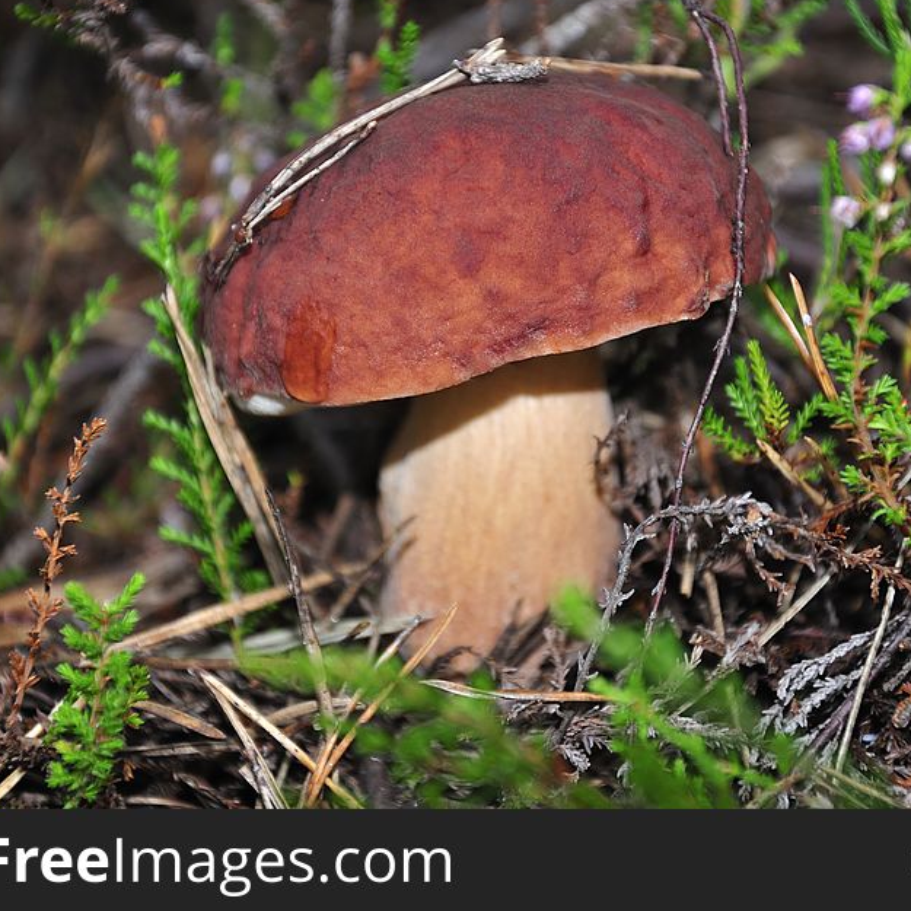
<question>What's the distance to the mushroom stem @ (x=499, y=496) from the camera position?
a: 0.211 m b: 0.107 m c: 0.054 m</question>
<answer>a</answer>
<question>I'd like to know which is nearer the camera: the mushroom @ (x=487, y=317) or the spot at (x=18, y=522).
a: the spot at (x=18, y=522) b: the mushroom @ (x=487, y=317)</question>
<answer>b</answer>
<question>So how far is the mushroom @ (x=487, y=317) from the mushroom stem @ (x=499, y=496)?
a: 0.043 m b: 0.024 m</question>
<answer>a</answer>
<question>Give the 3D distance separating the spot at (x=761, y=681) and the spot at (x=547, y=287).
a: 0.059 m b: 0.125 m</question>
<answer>a</answer>
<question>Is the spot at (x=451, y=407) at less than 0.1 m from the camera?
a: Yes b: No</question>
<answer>b</answer>
